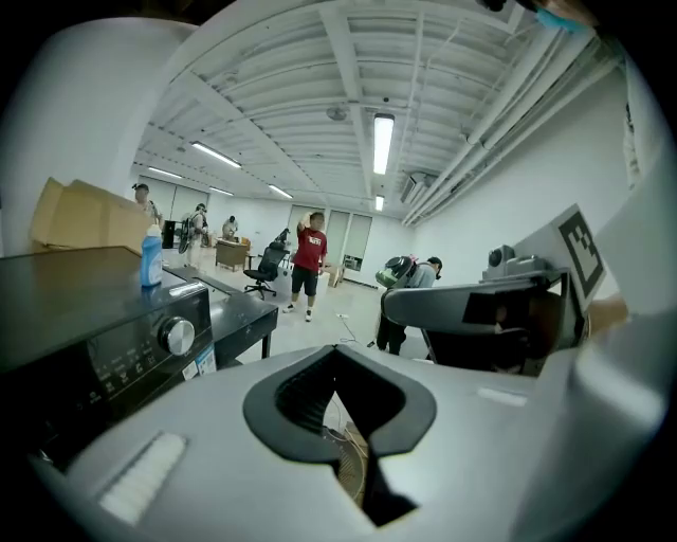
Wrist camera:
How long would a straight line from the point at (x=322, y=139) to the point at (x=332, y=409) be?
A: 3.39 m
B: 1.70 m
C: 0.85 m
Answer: A: 3.39 m
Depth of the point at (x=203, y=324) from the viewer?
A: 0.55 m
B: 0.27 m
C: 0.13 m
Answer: B: 0.27 m
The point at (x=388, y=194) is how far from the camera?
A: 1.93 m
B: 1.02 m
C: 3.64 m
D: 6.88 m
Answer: C: 3.64 m
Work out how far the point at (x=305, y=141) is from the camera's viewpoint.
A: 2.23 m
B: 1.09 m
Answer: A: 2.23 m
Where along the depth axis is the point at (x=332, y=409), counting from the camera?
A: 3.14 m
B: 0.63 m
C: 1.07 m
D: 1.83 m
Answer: C: 1.07 m
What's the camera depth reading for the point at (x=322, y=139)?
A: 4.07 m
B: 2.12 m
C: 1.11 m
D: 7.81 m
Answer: B: 2.12 m
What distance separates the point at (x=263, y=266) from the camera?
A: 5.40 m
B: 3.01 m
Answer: B: 3.01 m
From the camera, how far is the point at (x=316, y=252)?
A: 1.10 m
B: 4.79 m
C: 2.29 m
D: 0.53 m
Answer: C: 2.29 m
